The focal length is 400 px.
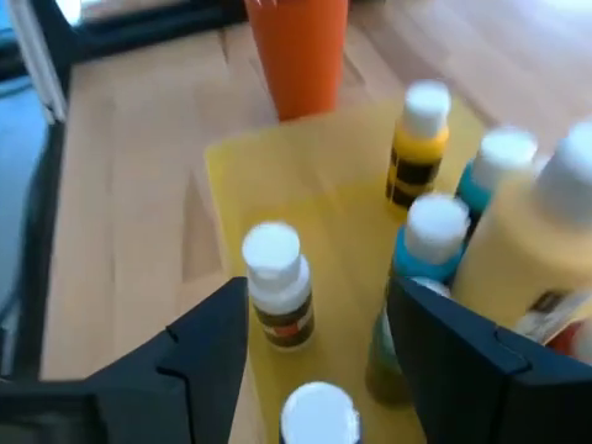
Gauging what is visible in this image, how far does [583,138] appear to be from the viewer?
0.122 m

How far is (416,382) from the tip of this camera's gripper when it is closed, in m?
0.033

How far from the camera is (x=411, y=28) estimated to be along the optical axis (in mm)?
475

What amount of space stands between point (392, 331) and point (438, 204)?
10.7 cm

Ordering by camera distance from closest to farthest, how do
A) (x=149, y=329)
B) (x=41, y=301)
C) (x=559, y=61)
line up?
(x=149, y=329) → (x=41, y=301) → (x=559, y=61)

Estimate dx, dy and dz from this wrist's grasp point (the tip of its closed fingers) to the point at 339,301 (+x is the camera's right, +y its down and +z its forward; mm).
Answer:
(22, 36, 165)

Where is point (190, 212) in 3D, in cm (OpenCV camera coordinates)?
(-9.0, -0.8, 33.6)

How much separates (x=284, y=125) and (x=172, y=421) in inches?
9.91

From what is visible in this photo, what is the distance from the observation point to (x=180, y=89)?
0.446 metres

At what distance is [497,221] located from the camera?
14.3cm

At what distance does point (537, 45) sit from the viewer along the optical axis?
16.99 inches

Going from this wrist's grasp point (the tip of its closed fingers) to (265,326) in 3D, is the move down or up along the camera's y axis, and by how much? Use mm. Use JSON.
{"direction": "down", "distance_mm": 41}

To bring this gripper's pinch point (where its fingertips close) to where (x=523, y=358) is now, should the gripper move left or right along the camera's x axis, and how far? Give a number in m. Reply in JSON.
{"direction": "right", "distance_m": 0.027}

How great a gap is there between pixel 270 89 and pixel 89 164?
0.193 meters

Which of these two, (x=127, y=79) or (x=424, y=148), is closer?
(x=424, y=148)

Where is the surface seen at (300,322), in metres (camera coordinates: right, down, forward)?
(0.002, 0.056, 0.224)

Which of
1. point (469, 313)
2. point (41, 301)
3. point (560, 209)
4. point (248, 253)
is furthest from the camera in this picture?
point (41, 301)

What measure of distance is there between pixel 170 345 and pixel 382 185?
28.7cm

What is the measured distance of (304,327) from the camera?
0.234 meters

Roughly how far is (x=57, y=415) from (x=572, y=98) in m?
0.462

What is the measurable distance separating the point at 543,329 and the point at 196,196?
0.885 feet

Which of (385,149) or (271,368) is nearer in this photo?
(271,368)

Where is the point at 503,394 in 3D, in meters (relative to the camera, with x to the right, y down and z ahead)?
(0.031, 0.025, 0.059)

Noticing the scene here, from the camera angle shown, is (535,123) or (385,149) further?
(535,123)

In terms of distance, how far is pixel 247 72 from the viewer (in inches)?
17.80

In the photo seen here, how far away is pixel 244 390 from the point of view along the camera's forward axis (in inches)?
9.66

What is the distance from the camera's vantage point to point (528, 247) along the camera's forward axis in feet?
0.442
